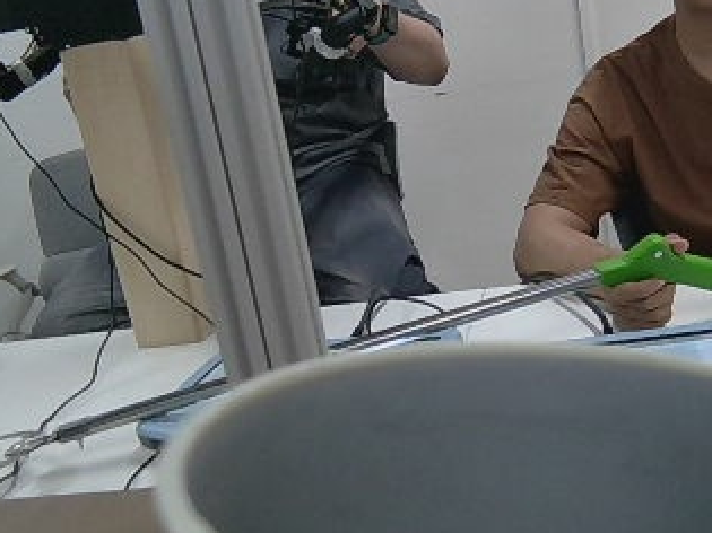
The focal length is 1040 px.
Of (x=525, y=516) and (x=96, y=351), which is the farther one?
(x=96, y=351)

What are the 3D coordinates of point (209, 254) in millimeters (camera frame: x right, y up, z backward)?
(-89, 7, -644)

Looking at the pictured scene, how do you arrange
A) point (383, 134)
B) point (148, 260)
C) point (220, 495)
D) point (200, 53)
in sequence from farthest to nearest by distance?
point (383, 134) > point (148, 260) > point (200, 53) > point (220, 495)

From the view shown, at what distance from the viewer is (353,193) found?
164.8 centimetres

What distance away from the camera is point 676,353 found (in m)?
0.963

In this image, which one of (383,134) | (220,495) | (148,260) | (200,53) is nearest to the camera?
(220,495)

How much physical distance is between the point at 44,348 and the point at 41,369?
98mm

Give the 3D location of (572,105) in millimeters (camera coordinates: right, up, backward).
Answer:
(309, 230, -1472)

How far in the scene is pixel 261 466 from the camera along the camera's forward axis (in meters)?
0.124

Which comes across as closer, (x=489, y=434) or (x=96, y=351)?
(x=489, y=434)

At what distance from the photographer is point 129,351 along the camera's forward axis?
4.620ft

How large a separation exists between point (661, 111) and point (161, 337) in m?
0.743

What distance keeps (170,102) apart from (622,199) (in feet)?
3.202

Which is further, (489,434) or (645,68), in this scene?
(645,68)

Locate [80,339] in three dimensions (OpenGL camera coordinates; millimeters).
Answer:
(-387, -104, -1500)

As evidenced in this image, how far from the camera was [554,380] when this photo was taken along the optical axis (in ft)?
0.437

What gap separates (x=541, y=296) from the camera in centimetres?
107.1

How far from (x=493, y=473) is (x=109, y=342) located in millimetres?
1374

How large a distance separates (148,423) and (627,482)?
0.977 meters

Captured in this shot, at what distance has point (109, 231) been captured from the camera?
137.7cm

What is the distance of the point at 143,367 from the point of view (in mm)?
1334

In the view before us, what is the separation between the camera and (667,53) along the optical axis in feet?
4.689

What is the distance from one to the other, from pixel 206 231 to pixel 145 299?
770mm
